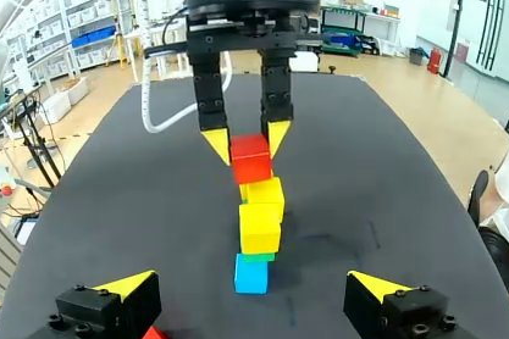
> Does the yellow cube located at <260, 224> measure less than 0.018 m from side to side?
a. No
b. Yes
a
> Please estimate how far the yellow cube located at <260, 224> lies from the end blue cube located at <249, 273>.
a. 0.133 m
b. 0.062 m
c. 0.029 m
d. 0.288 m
b
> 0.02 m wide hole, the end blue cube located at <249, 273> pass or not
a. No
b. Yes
a
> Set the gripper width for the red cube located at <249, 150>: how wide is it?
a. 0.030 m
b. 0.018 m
a
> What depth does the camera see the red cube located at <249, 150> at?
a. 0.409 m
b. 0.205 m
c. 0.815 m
b
